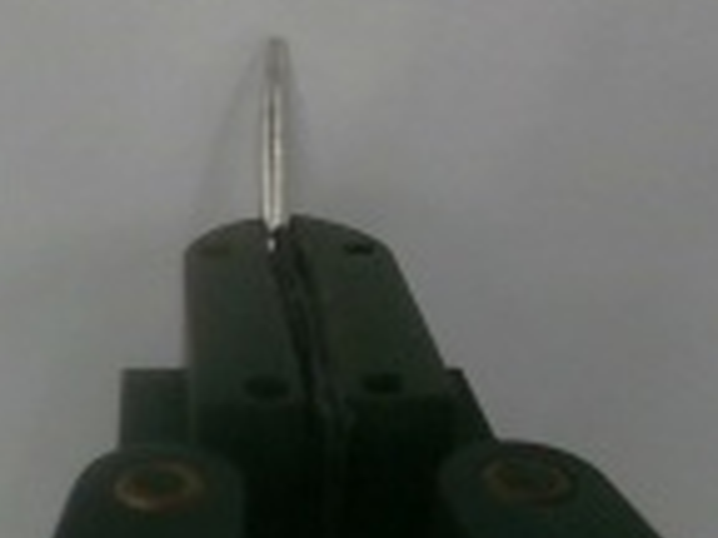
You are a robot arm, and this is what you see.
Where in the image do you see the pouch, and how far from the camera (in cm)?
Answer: This photo doesn't show any pouch.
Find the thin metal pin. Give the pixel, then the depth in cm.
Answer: (271, 136), 12.1 centimetres
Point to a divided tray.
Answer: I don't see a divided tray.
